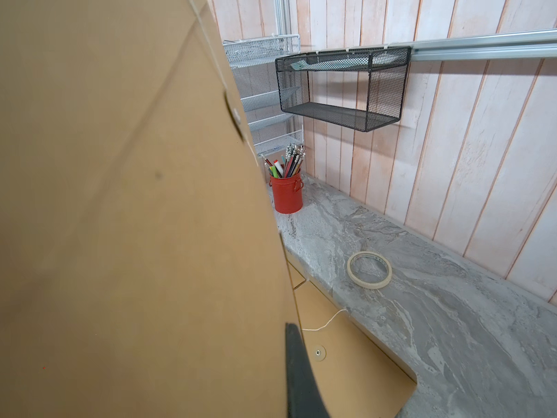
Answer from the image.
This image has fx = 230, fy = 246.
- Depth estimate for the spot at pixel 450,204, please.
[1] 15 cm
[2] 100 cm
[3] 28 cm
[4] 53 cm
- [4] 53 cm
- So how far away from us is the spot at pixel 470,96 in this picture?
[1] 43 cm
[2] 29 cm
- [1] 43 cm
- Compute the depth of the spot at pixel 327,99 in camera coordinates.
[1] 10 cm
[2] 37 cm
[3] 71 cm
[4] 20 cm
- [3] 71 cm
